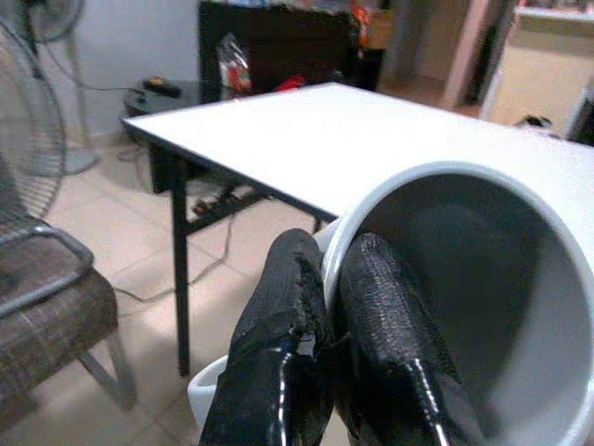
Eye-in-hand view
Camera distance of point (380, 280)?
(A) 46mm
(B) 32mm
(C) 66mm
=> (C) 66mm
I'm wondering how far point (380, 280) is from point (108, 292).
(A) 706mm
(B) 479mm
(C) 1039mm
(D) 1531mm
=> (A) 706mm
What's the camera depth reading for point (555, 352)?
(A) 20mm
(B) 43mm
(C) 90mm
=> (C) 90mm
Does point (281, 294) or point (187, 136) sit farther from the camera?
(A) point (281, 294)
(B) point (187, 136)
=> (B) point (187, 136)
Which is farther from the spot the photo was taken from, point (108, 292) or point (517, 355)?
(A) point (108, 292)
(B) point (517, 355)
=> (A) point (108, 292)
Tell me how far into the scene point (29, 351) sits, measured from the camera.
(A) 1238mm
(B) 563mm
=> (B) 563mm
